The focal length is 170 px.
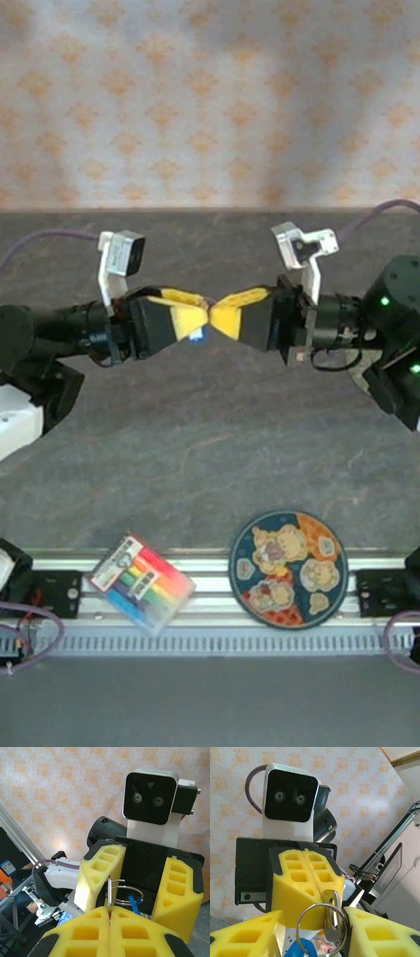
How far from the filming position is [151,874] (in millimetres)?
161

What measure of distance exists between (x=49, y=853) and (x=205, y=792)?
678 millimetres

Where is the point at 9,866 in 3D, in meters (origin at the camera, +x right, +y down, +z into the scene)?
(-0.492, 0.075, 0.890)

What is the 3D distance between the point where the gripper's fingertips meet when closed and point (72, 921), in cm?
2.7

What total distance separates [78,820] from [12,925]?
2.510 m

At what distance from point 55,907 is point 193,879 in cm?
137.4

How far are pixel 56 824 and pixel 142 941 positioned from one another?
71.2 centimetres

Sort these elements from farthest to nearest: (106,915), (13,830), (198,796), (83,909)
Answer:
(13,830) → (198,796) → (83,909) → (106,915)

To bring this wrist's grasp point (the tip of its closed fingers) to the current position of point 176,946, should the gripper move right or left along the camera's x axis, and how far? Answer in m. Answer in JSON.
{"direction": "right", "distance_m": 0.020}

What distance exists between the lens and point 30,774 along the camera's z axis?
0.666m

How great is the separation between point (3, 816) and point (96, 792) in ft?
1.333

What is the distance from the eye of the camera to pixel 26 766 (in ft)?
2.156

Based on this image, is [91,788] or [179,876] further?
[91,788]

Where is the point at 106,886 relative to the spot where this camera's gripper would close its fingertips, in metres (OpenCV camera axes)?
(-0.003, -0.013, 0.015)

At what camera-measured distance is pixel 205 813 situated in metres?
0.632

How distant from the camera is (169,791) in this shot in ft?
0.450

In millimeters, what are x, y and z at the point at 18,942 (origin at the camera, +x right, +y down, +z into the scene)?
(-1231, 1281, 2459)

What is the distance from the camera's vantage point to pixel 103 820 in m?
0.263

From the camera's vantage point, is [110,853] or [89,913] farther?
[110,853]

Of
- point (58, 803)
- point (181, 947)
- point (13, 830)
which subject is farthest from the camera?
point (13, 830)

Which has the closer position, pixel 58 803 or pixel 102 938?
pixel 102 938

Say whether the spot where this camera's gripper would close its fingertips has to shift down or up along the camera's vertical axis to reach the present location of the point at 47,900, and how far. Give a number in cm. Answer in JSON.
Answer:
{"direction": "down", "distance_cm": 9.1}

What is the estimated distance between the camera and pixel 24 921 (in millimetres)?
2923

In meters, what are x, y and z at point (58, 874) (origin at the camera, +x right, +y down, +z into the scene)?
(-0.102, 0.049, 0.380)

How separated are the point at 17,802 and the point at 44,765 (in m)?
0.194

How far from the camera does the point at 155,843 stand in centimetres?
17.0

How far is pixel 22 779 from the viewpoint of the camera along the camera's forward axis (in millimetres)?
676
